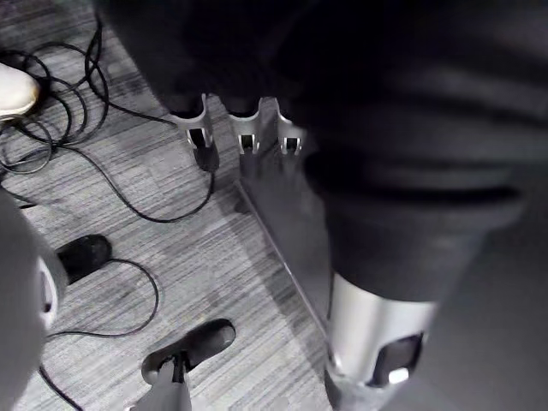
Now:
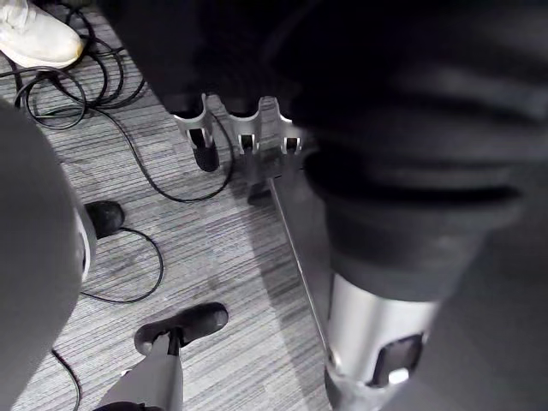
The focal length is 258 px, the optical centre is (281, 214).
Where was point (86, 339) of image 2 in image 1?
[93, 377]
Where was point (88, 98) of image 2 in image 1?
[55, 138]
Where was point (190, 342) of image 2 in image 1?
[198, 365]
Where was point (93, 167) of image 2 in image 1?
[72, 204]
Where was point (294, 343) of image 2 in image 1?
[311, 348]
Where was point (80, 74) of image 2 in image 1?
[44, 116]
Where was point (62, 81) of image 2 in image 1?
[27, 126]
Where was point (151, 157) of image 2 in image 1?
[127, 184]
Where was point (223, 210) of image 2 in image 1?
[210, 223]
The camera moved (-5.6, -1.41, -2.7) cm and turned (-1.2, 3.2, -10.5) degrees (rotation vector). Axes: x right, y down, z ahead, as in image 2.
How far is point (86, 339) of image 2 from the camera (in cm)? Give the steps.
In image 1: (93, 377)
Lens distortion: small
Without the rotation = (93, 377) rotated by (1.2, -3.2, 10.5) degrees = (45, 338)
Shift in x = 45 - 86 = -41 px
Pixels from centre = 45 - 281 = -236 px
Depth = (focal length * move right - pixels from centre * move ahead) / shift = (258 * (-5.6) - (-236) * (-2.7)) / (-41) = (-1444.8 - 637.2) / (-41) = -2082 / (-41) = 50.8 cm
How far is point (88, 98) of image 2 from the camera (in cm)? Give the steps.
In image 1: (55, 138)
Lens distortion: small
Without the rotation = (55, 138) rotated by (1.2, -3.2, 10.5) degrees = (46, 84)
Shift in x = 46 - 88 = -42 px
Pixels from centre = 46 - 281 = -235 px
Depth = (focal length * move right - pixels from centre * move ahead) / shift = (258 * (-5.6) - (-235) * (-2.7)) / (-42) = (-1444.8 - 634.5) / (-42) = -2079.3 / (-42) = 49.5 cm
